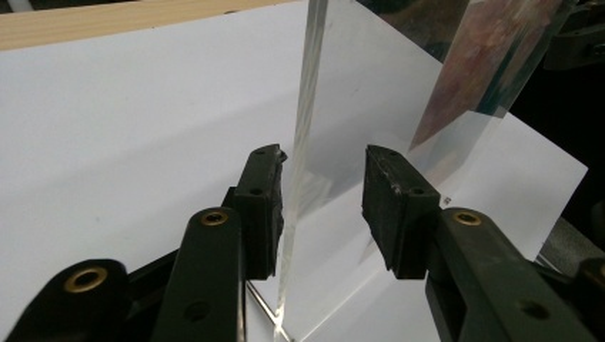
camera range to the surface at (131, 96) = 32 centimetres
straight-line distance the surface at (483, 319) to the surface at (199, 247) = 5 centimetres
the surface at (190, 44) camera distance = 39 centimetres
the surface at (483, 319) range from camera = 5 centimetres
viewer distance to the surface at (261, 30) = 46 centimetres
the surface at (528, 221) vs the surface at (153, 280) farther = The surface at (528, 221)
lens-to-surface at (199, 247) distance = 6 centimetres
